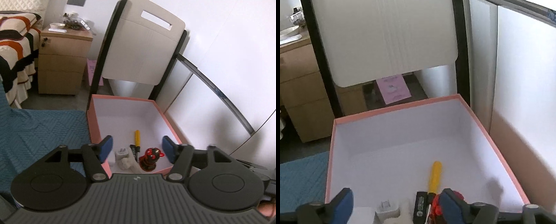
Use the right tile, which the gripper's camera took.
<question>Between the white cube seen at (362,221) and the screwdriver seen at (435,176), which is nearer the lens?
[a] the white cube
[b] the screwdriver</question>
<answer>a</answer>
<question>What depth does the camera see the black stick seen at (420,208) at?
[a] 10.0 centimeters
[b] 20.9 centimeters
[c] 43.7 centimeters
[d] 4.8 centimeters</question>
<answer>c</answer>
<question>How far is the plug seen at (387,209) from the black stick seen at (420,208)?
[a] 3.3 centimeters
[b] 7.0 centimeters
[c] 14.9 centimeters</question>
<answer>b</answer>
<question>What's the length of the vector from the white cube seen at (362,221) to the screwdriver seen at (435,176)?
[a] 18.0 centimeters
[b] 11.4 centimeters</question>
<answer>a</answer>
